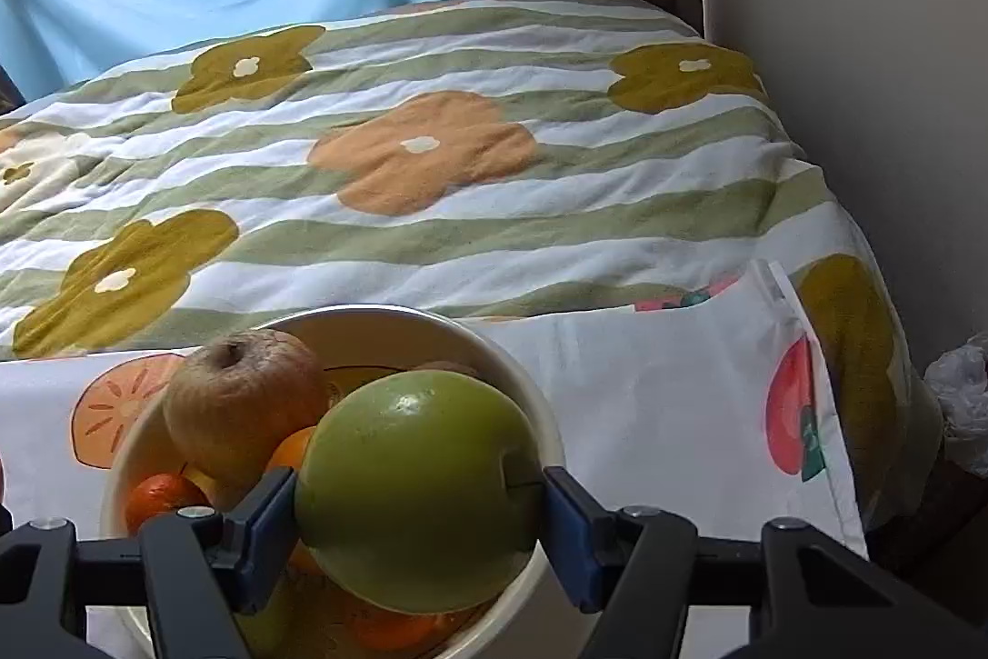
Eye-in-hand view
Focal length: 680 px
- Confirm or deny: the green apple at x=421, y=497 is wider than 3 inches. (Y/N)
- N
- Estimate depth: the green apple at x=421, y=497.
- Roughly 113 millimetres
